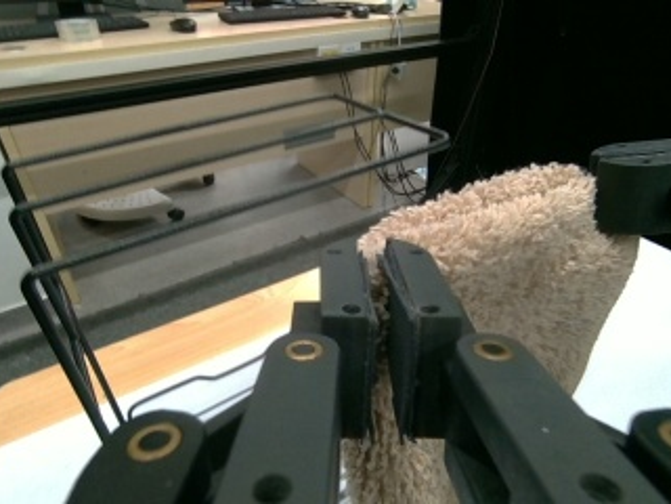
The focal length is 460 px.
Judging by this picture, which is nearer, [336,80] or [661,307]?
[661,307]

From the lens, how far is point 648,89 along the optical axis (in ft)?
3.911

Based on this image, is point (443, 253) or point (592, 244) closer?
point (443, 253)

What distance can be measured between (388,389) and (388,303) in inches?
0.71

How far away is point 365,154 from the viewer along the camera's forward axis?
69.66 inches

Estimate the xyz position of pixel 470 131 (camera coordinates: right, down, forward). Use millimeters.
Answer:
(447, -400, 1515)

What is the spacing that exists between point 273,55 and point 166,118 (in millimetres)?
373

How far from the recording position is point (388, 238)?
0.106 m

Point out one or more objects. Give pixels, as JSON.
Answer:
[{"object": "rack", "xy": [198, 166]}]

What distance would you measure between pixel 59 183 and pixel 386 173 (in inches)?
50.73

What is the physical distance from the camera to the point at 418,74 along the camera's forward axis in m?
1.740

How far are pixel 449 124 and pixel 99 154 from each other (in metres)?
1.095

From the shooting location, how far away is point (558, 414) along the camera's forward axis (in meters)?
0.055

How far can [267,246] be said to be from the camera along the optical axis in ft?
5.511

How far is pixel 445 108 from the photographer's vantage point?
1507 mm

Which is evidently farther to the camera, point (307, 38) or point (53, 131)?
point (307, 38)

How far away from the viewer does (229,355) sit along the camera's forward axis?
461 millimetres

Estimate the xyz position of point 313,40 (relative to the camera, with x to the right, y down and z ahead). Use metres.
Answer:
(-0.069, -0.659, 1.418)
